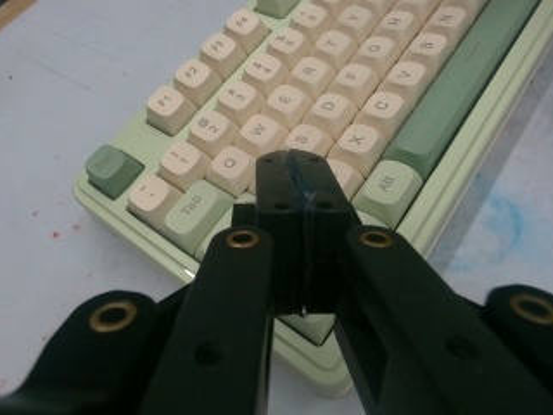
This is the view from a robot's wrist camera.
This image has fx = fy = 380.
Q1. To drag the green space bar toward the centre of the photo, which way should it be pulled, left or right?
[A] left [B] right
A1. [A] left

Q2. Suppose wrapping paper unrolled sideways across the frame reached the Tab key at (190, 208) first and the green space bar second. Which edge, left or right, did it start at?
[A] left [B] right
A2. [A] left

Q3. Trimming one side off the image so that the Tab key at (190, 208) stays in, which side goes, the right or left?
[A] left [B] right
A3. [B] right

Q4. If the screen darkens row by row starting at the bottom, which of the green space bar or the Alt key at (387, 184) goes dark first?
[A] the green space bar [B] the Alt key
A4. [B] the Alt key

